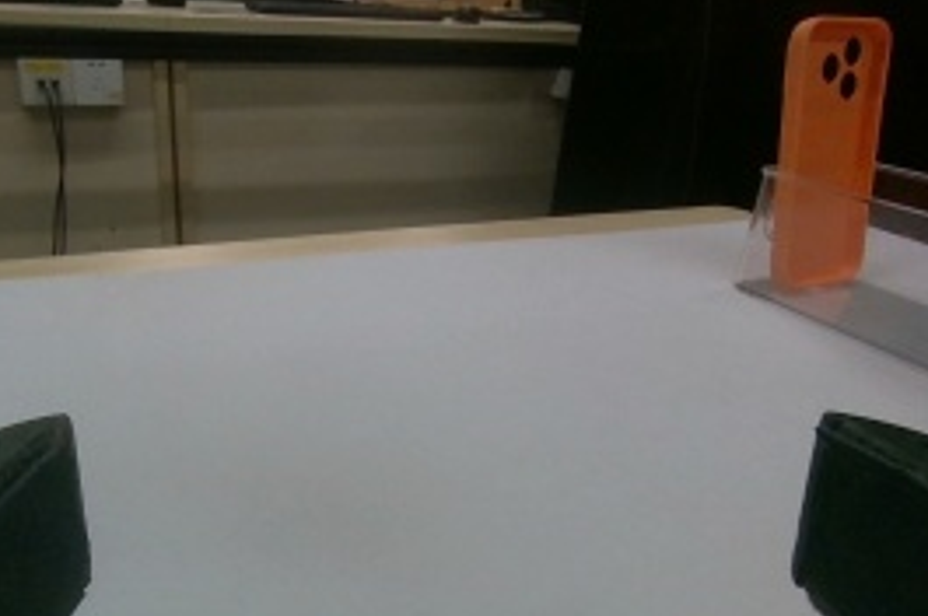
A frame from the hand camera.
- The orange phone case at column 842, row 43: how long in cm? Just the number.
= 15
